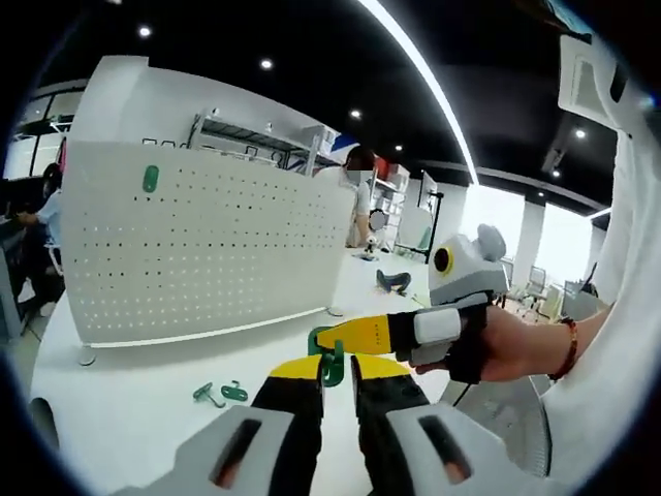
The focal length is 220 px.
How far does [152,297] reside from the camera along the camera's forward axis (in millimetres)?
291

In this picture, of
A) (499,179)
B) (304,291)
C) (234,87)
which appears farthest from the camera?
(499,179)

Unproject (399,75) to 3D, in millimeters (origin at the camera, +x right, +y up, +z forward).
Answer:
(818, 2258, 2023)

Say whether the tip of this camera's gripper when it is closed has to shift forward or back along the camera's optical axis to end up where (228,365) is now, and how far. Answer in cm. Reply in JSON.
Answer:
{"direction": "forward", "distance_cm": 21.1}

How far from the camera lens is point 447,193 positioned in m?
5.27

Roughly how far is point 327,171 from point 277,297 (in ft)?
4.77

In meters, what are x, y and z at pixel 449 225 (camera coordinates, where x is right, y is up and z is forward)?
(3.041, 0.715, 5.206)

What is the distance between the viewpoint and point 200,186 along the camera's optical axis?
31.9 cm

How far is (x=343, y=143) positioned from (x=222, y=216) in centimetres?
399.6

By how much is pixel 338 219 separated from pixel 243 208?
0.931ft

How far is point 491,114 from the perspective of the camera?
2.08 metres

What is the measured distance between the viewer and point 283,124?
111.23 inches

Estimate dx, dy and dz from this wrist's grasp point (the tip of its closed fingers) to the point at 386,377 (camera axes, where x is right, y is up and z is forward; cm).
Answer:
(2.3, 0.1, -5.0)

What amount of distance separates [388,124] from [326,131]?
1597mm

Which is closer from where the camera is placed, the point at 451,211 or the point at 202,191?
the point at 202,191

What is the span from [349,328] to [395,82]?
321.6cm

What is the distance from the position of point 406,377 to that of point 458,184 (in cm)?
629.9

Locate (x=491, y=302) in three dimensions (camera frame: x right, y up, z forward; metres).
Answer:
(0.131, -0.041, 0.146)

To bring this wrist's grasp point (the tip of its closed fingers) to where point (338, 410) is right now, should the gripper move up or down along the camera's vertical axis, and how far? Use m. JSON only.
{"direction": "down", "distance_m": 0.208}

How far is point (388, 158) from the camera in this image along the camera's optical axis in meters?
4.91

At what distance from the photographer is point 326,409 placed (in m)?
0.29

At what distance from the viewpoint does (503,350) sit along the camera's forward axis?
131 millimetres

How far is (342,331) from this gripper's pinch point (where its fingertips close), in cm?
1.3

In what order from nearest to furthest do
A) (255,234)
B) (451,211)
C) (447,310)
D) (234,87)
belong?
(447,310) → (255,234) → (234,87) → (451,211)

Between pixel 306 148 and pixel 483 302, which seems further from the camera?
pixel 306 148

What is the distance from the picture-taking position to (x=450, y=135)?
131.45 inches

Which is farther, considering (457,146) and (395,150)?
(395,150)
